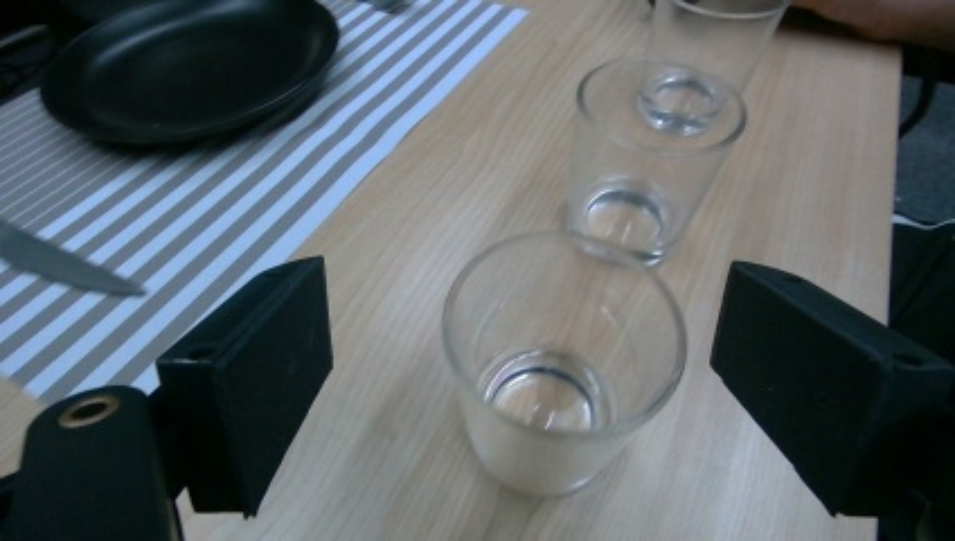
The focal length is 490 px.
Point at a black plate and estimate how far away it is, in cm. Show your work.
Location: (183, 71)
Endpoints: (48, 72), (323, 72)
Size in pixels = 323 - 48 = 275 px
True size ~ 20.3 cm
Distance from the camera = focal length * true size / size in pixels = 490 * 20.3 / 275 = 36.2 cm
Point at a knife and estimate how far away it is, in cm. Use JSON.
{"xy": [28, 253], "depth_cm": 27.9}
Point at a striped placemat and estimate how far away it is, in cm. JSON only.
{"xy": [197, 215], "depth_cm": 29.8}
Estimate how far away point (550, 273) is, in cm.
18.1
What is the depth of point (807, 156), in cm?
31.6
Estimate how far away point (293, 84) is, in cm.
34.0
